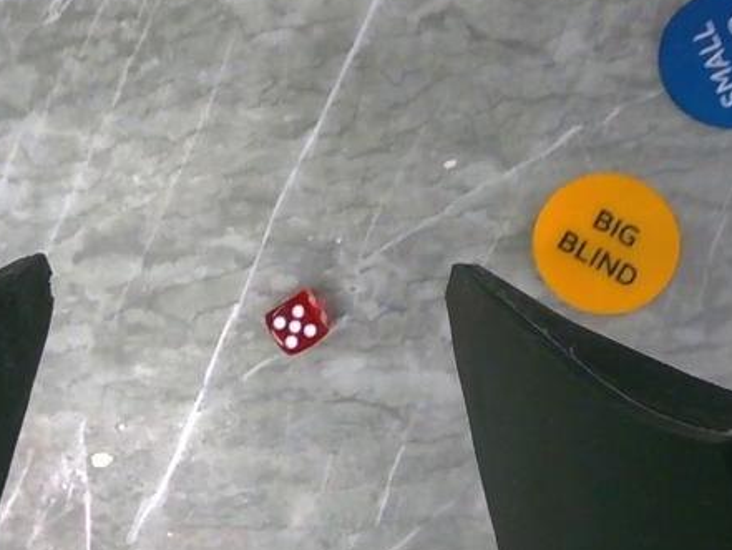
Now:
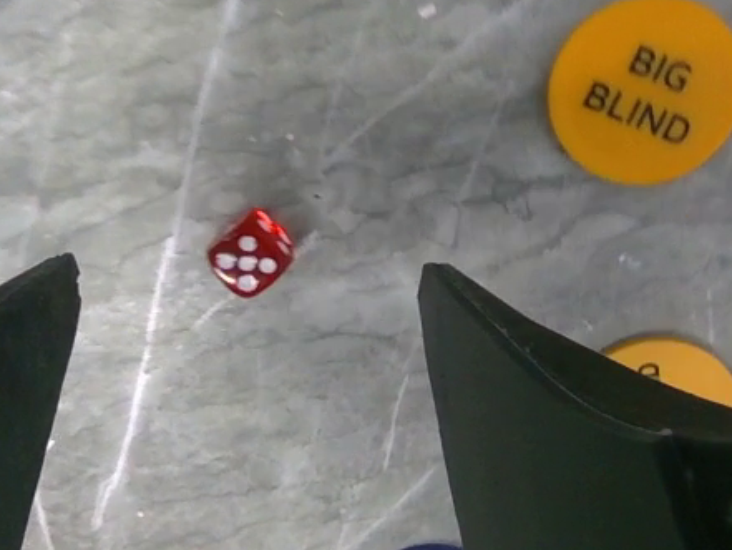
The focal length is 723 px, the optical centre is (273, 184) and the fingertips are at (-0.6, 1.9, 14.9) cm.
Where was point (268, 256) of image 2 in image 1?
[311, 322]
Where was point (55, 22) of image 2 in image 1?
[182, 133]
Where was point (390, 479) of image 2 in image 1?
[381, 533]
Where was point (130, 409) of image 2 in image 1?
[179, 439]
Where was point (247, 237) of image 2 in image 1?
[297, 306]
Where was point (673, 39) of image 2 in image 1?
[626, 208]
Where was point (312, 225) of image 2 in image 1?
[346, 309]
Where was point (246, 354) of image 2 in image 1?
[279, 407]
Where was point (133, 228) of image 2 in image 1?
[210, 292]
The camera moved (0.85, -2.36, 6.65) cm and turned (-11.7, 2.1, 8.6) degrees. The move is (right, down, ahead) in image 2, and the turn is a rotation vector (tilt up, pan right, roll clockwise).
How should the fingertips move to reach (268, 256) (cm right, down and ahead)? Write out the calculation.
In image 1: (311, 322)
Lens distortion: small
Corrected for the turn = (311, 322) rotated by (11.7, -2.1, -8.6) degrees = (293, 168)
Shift in y = 168 − 256 = -88 px
Pixels from centre = 168 − 184 = -16 px
Depth = (focal length × move down − pixels from centre × move ahead) ÷ shift = (723 × (-2.36) − (-16) × 6.65) ÷ (-88) = (-1706.28 − (-106.4)) ÷ (-88) = -1599.88 ÷ (-88) = 18.2 cm
Right of the camera = (x − centre x) × depth ÷ focal length = (268 − 273) × 18.2 ÷ 723 = -0.1 cm
Down from the camera = (y − centre y) × depth ÷ focal length = (256 − 184) × 18.2 ÷ 723 = 1.8 cm
Offset = (right, down, depth) − fingertips = (-0.1, 1.8, 18.2) − (-0.6, 1.9, 14.9) = (0.5, -0.1, 3.3) cm
Between the fingers? no
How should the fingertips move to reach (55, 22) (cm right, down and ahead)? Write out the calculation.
In image 1: (182, 133)
Lens distortion: small
Corrected for the turn = (182, 133) rotated by (11.7, -2.1, -8.6) degrees = (133, -3)
Shift in x = 133 − 55 = 78 px
Pixels from centre = 133 − 273 = -140 px
Depth = (focal length × move right − pixels from centre × move ahead) ÷ shift = (723 × 0.85 − (-140) × 6.65) ÷ 78 = (614.55 − (-931)) ÷ 78 = 1545.55 ÷ 78 = 19.8 cm
Right of the camera = (x − centre x) × depth ÷ focal length = (55 − 273) × 19.8 ÷ 723 = -6.0 cm
Down from the camera = (y − centre y) × depth ÷ focal length = (22 − 184) × 19.8 ÷ 723 = -4.4 cm
Offset = (right, down, depth) − fingertips = (-6.0, -4.4, 19.8) − (-0.6, 1.9, 14.9) = (-5.4, -6.3, 4.9) cm
Between the fingers? no
